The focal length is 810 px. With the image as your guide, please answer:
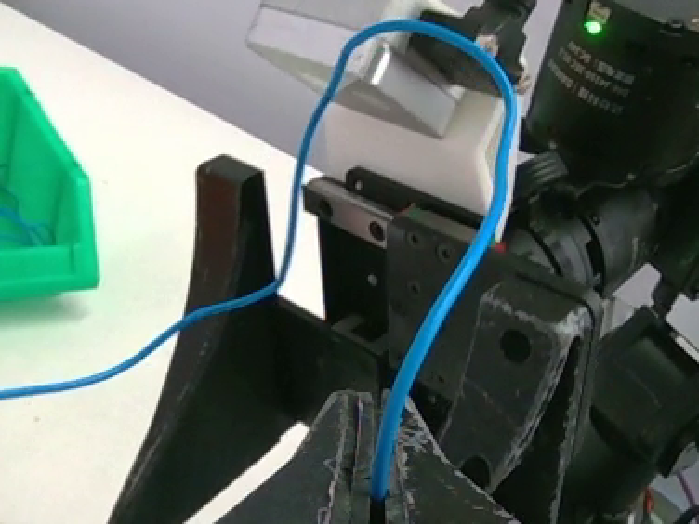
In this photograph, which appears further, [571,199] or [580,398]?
[571,199]

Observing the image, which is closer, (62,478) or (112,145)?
(62,478)

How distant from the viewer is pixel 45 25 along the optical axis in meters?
0.895

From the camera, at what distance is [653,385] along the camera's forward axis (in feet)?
1.567

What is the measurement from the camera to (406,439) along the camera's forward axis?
11.4 centimetres

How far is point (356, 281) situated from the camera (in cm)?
24.6

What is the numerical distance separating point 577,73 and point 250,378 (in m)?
0.137

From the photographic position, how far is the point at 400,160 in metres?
0.214

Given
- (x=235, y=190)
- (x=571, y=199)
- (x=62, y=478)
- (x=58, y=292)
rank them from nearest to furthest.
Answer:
(x=235, y=190)
(x=571, y=199)
(x=62, y=478)
(x=58, y=292)

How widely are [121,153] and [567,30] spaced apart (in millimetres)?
525

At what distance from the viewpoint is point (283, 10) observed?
19.2cm

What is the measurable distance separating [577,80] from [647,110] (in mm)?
23

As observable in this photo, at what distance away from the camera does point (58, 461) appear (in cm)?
42.5

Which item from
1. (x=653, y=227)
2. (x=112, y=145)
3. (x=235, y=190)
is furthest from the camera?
(x=112, y=145)

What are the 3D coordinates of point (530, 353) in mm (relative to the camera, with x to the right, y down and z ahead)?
(40, 20, 176)

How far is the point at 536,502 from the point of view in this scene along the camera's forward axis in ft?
0.668

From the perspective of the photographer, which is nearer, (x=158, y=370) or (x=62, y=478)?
(x=62, y=478)

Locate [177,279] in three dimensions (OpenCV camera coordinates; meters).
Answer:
(-0.122, 0.013, 0.583)

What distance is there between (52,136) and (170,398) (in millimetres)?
342

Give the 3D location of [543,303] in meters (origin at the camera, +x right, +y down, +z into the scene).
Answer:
(0.043, 0.009, 0.178)

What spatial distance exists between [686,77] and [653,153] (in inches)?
1.02

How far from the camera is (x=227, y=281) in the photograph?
239 millimetres

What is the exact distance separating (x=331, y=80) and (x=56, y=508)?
1.006 ft
